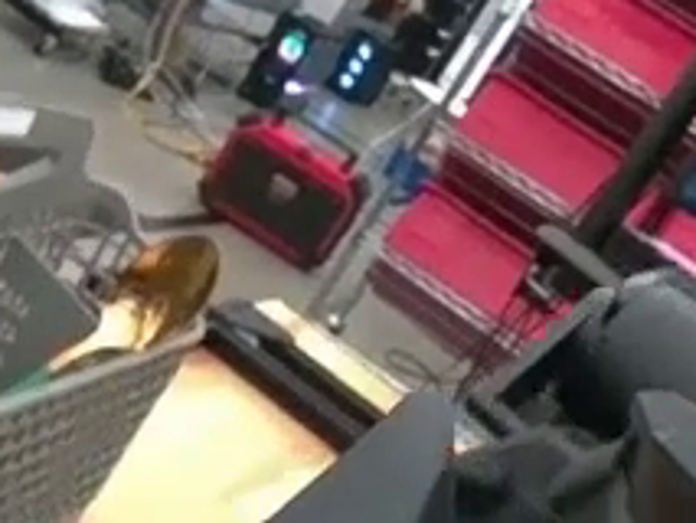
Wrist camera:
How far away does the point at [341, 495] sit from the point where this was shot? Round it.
8 centimeters.

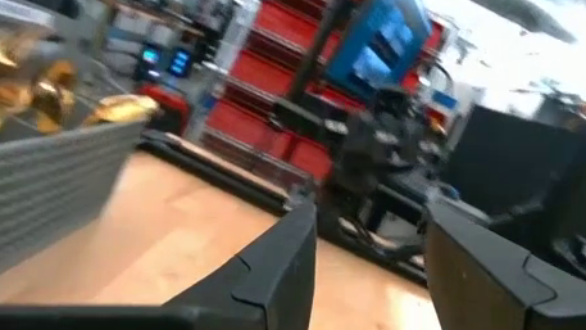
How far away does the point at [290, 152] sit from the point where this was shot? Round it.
262 centimeters.

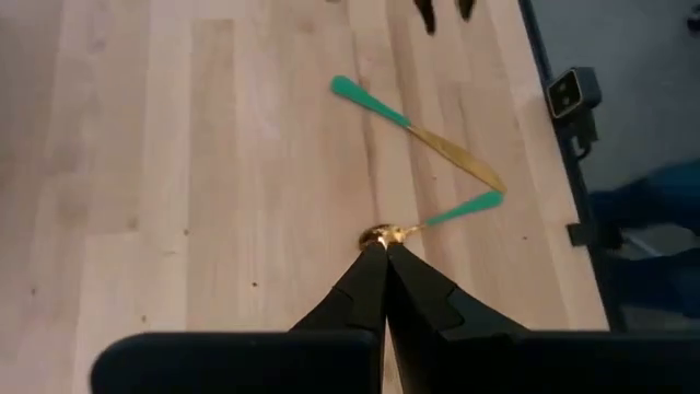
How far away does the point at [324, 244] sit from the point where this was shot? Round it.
36 centimeters.

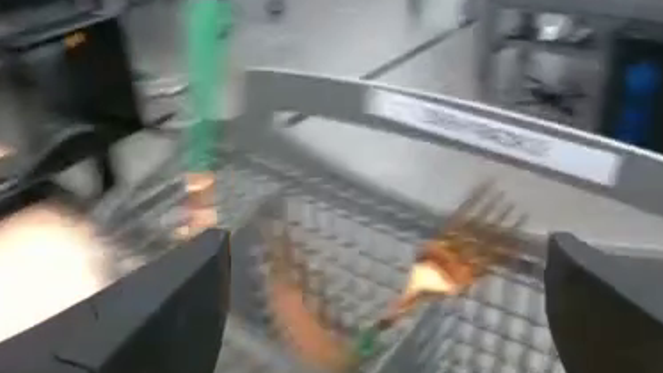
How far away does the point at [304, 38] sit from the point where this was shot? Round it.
352 centimeters.

